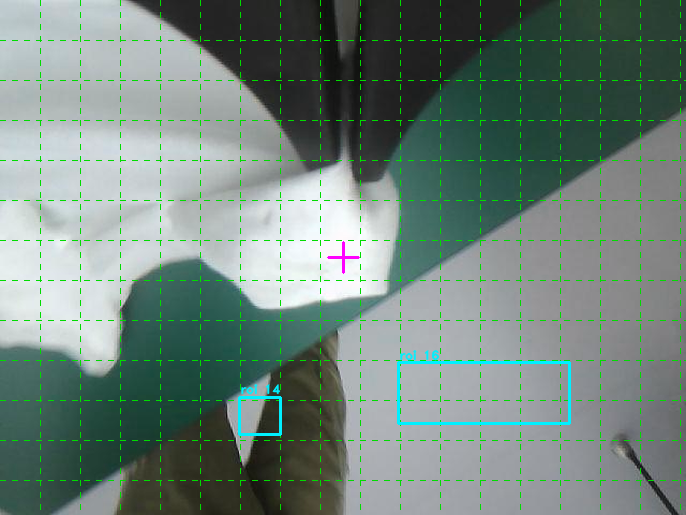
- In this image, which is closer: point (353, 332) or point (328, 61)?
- point (328, 61)
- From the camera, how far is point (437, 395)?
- 6.6 ft
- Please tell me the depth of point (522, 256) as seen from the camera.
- 5.8 ft
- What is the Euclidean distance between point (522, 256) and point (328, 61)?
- 5.8 ft
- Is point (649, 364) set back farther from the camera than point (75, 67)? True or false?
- true
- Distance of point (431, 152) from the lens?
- 1.8 ft
